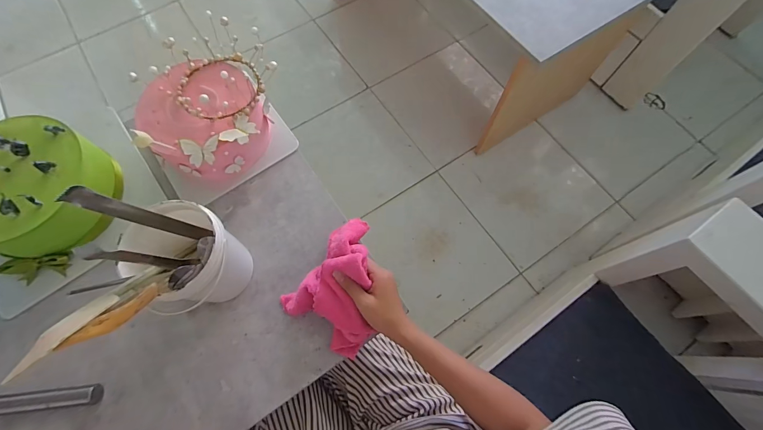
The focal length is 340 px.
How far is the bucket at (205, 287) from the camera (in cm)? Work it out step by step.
Endpoints: (148, 206), (234, 297)
Real span ~ 16.3 cm
Apparent span = sqrt((234 - 148)**2 + (297 - 206)**2) = 125 px
Distance from the camera = focal length * real span / apparent span = 340 * 16.3 / 125 = 44.3 cm
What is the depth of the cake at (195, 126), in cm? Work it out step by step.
Endpoints: (134, 118), (270, 119)
Real span ~ 21.3 cm
Apparent span = sqrt((270 - 134)**2 + (119 - 118)**2) = 136 px
Distance from the camera = focal length * real span / apparent span = 340 * 21.3 / 136 = 53.2 cm
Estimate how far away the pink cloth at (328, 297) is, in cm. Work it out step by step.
Endpoints: (366, 222), (291, 316)
Real span ~ 16.3 cm
Apparent span = sqrt((366 - 291)**2 + (316 - 222)**2) = 120 px
Distance from the camera = focal length * real span / apparent span = 340 * 16.3 / 120 = 46.2 cm
